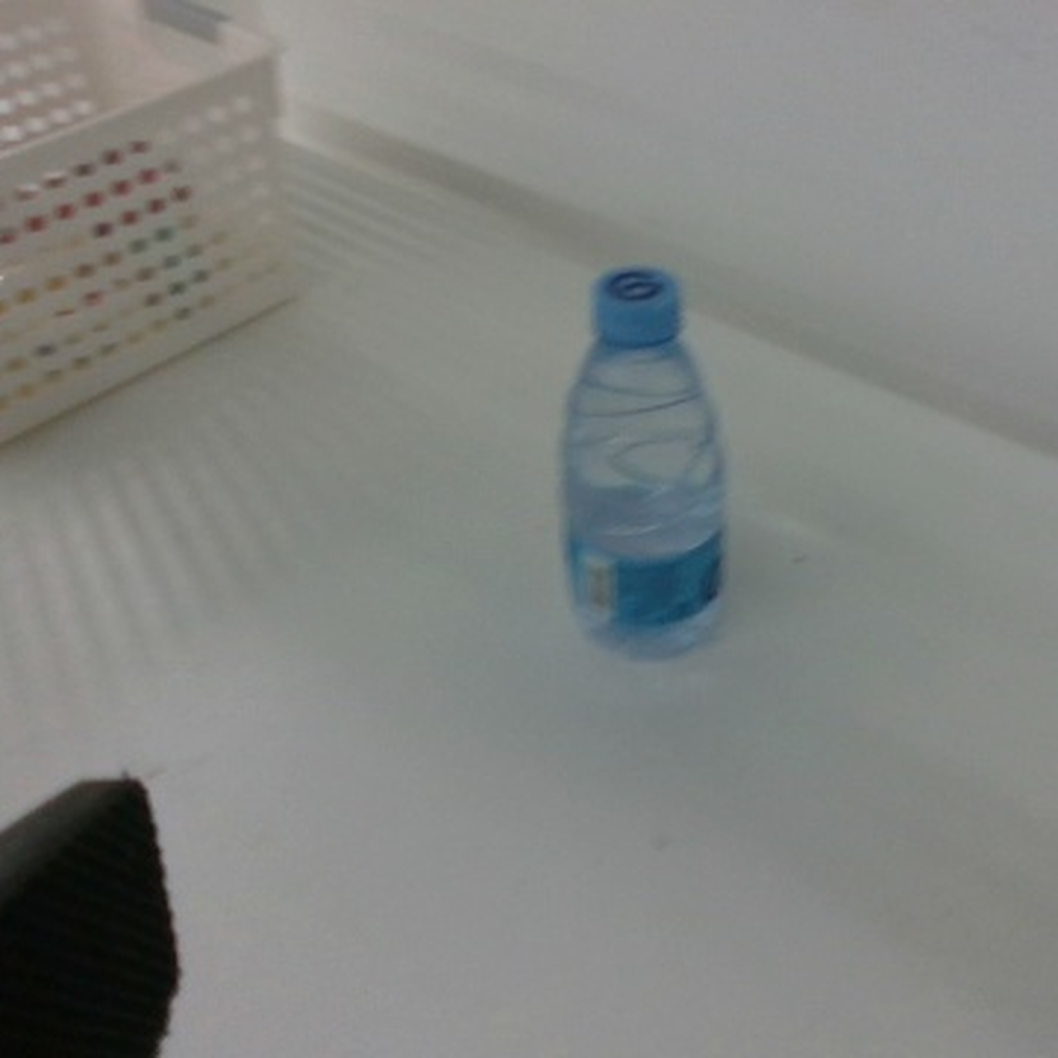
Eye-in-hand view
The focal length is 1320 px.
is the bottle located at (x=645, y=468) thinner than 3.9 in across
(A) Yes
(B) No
(A) Yes
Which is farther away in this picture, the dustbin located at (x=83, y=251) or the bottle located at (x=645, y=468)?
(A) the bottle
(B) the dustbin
(B) the dustbin
